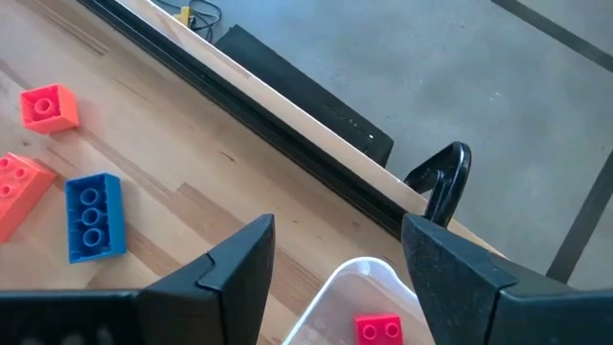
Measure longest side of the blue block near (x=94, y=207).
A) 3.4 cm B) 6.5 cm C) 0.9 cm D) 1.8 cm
B
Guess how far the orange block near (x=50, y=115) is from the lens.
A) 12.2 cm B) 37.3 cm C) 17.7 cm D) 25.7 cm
D
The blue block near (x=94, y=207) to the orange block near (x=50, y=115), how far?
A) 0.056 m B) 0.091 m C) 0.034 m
B
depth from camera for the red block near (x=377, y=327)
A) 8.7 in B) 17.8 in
A
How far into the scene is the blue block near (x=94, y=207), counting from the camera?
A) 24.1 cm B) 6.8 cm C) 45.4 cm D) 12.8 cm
A
